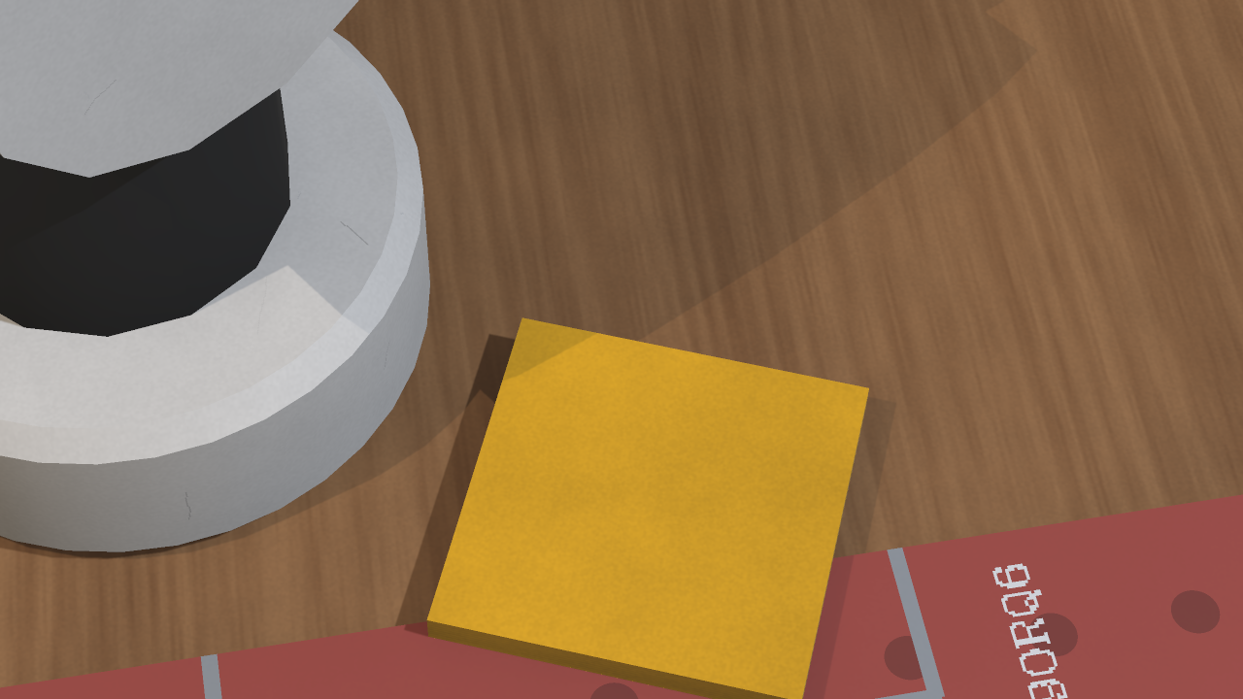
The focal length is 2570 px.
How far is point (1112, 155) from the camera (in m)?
0.476
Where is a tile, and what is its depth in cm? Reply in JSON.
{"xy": [652, 515], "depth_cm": 42.0}
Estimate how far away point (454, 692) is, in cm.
40.8
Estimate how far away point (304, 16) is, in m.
0.358
